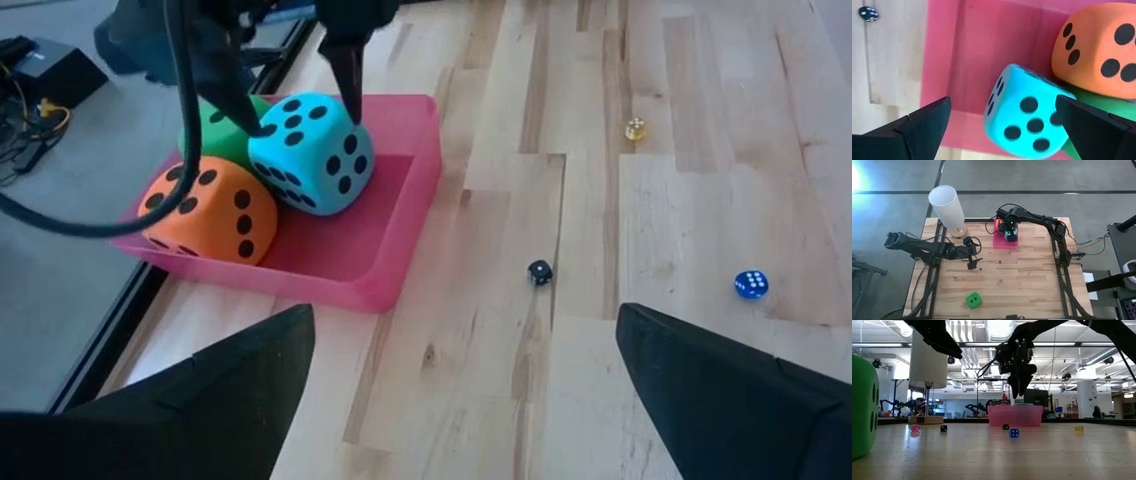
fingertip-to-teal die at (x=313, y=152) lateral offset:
left by 0.105m
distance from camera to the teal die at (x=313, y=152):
0.349m
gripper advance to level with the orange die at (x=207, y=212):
0.223m
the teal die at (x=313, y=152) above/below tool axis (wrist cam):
up by 0.006m
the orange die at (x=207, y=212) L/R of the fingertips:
left
